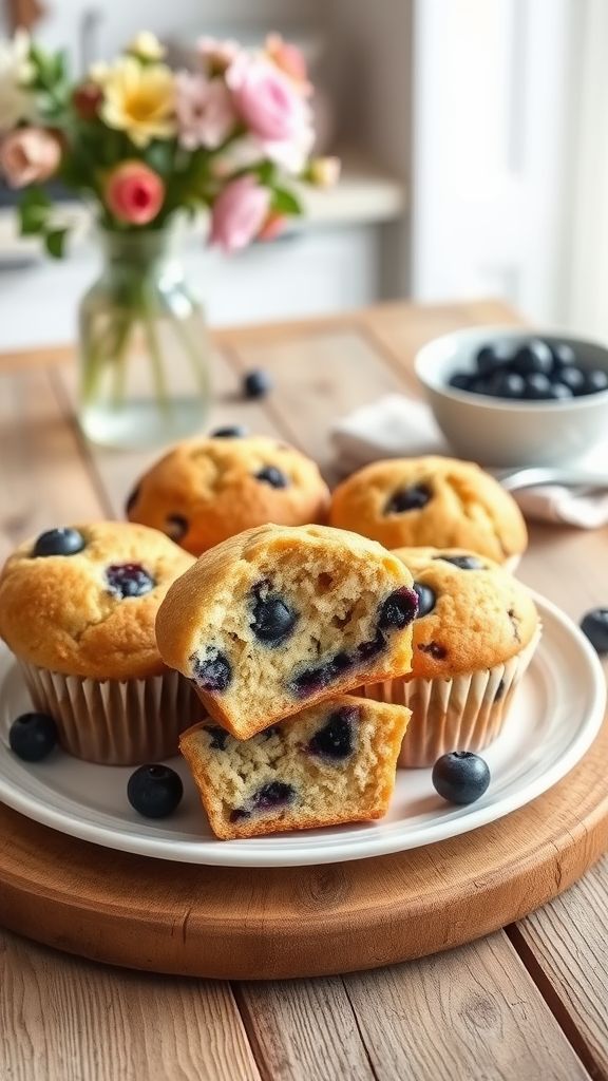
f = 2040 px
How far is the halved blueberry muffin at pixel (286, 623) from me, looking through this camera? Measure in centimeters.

63.8 centimeters

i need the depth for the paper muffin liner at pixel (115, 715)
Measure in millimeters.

671 millimeters

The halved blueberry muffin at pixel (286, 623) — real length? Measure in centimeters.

8.1 centimeters

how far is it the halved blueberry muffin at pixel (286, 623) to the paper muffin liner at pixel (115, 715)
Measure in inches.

2.9 inches

